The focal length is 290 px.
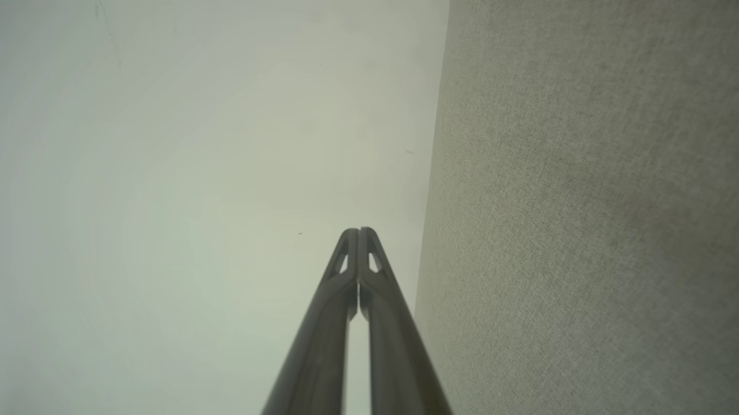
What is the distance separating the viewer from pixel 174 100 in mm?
443
